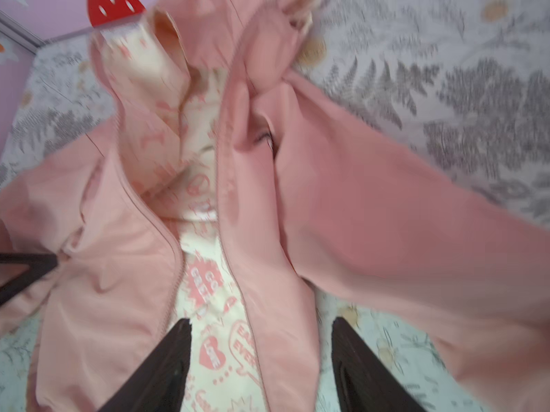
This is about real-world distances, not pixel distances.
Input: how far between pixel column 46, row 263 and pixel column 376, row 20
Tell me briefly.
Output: 0.461 meters or so.
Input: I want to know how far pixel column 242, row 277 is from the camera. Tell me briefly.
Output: Approximately 0.215 meters.
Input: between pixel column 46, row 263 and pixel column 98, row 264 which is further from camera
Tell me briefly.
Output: Farther: pixel column 98, row 264
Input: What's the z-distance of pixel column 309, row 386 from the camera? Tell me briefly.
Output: Maybe 0.204 meters.
